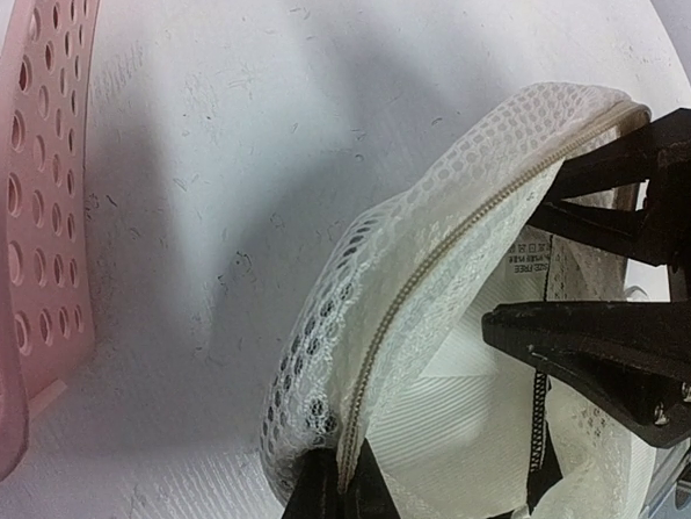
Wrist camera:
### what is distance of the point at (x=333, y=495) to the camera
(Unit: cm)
roughly 6.8 centimeters

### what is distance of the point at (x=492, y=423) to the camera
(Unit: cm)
roughly 14.9 centimeters

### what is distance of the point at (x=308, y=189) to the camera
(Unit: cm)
roughly 15.8 centimeters

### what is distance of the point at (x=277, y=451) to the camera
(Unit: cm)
roughly 7.9 centimeters

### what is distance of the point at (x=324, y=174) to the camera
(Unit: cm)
roughly 16.1 centimeters

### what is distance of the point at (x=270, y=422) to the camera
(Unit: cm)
roughly 8.1 centimeters

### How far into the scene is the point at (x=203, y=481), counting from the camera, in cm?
roughly 13.4 centimeters

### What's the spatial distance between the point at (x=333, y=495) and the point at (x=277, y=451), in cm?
roughly 1.7 centimeters

